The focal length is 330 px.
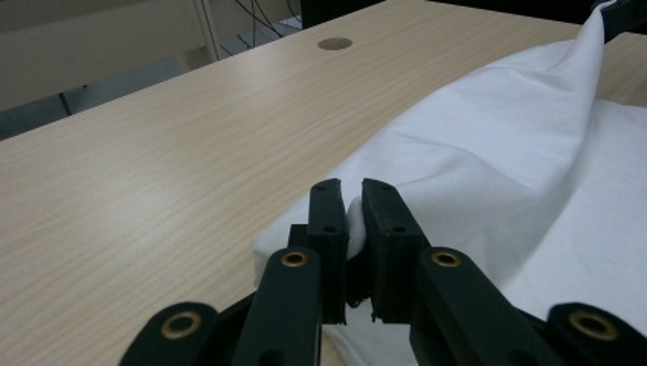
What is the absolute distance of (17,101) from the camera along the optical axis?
118.3 centimetres

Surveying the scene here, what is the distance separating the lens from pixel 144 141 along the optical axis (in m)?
0.313

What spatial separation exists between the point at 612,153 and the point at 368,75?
0.781 feet

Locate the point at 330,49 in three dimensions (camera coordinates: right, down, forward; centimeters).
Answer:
(0.9, -18.3, 45.2)

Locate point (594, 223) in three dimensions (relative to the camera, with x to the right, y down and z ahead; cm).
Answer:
(16.5, 2.4, 20.0)

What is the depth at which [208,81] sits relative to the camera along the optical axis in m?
0.404

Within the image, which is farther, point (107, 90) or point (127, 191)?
point (107, 90)

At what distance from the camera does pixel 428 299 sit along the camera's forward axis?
0.214ft

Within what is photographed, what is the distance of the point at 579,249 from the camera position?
0.616 ft

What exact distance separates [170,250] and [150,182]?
8.1cm

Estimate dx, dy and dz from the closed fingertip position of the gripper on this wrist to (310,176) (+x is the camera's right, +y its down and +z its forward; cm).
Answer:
(-2.0, -1.3, 14.5)

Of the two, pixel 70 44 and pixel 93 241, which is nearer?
pixel 93 241

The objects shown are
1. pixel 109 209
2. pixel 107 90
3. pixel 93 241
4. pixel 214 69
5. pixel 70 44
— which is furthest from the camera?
pixel 107 90

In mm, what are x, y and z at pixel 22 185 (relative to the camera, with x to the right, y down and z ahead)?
(-253, 2, 276)

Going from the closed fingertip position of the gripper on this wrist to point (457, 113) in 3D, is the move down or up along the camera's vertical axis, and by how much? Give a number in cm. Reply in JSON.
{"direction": "up", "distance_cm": 5.7}

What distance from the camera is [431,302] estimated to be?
0.064 metres

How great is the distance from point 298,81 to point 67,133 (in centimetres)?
24.6

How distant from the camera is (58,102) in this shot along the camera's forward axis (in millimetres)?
1899

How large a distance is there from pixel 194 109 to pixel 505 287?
0.325 m

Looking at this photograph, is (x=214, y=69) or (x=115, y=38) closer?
(x=214, y=69)

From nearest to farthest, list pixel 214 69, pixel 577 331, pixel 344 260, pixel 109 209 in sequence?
pixel 577 331 → pixel 344 260 → pixel 109 209 → pixel 214 69

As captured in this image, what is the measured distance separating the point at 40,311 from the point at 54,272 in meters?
0.027

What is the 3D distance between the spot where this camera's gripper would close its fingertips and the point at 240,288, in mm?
109

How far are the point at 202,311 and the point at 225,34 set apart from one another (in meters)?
1.721

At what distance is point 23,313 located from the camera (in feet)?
0.616

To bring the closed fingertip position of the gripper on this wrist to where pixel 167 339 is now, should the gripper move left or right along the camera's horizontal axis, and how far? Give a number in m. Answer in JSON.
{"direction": "left", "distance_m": 0.035}

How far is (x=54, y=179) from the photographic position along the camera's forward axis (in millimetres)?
279
